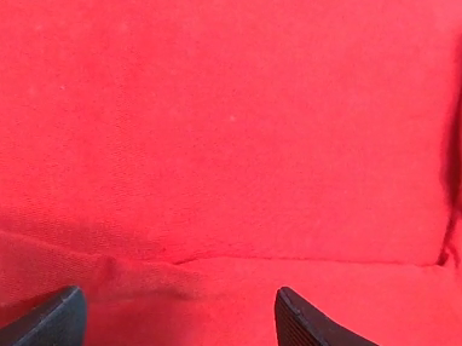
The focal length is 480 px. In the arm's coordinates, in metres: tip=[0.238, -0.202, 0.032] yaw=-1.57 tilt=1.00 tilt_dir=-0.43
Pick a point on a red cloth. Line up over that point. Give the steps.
Red cloth: at (182, 131)
Spot straight below the gripper: (157, 296)
Error right in the picture ≈ 0.013 m
Error up in the picture ≈ 0.058 m
Picture right, in the arm's axes = (cos(yaw), sin(yaw)) = (cos(-1.57), sin(-1.57)) = (0.001, -1.000)
Picture up, in the arm's axes = (-sin(yaw), cos(yaw)) = (1.000, 0.001)
Move = error right * picture right + error up * picture up = 0.013 * (0.001, -1.000) + 0.058 * (1.000, 0.001) = (0.058, -0.013) m
Goal = tip + move = (0.238, -0.202) + (0.058, -0.013) = (0.296, -0.215) m
Length of the move = sqrt(0.058^2 + (-0.013)^2) = 0.059 m
Lined up already (within 0.02 m)? 0.059 >= 0.02, so no
